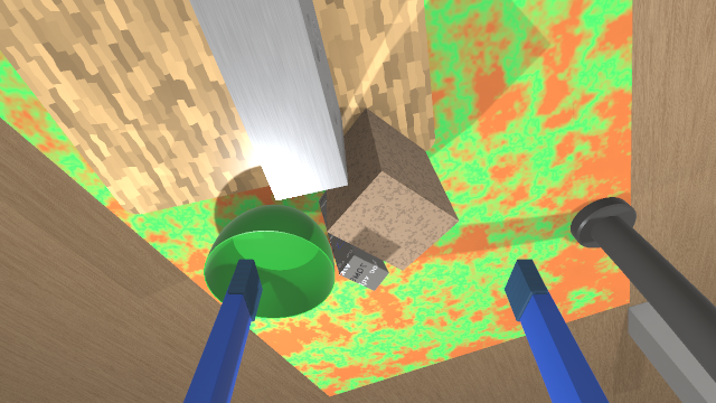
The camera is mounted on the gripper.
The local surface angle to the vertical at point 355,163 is 0 deg.
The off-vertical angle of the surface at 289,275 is 28 deg.
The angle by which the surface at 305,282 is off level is 73 deg.
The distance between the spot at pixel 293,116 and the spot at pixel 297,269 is 0.351 m.
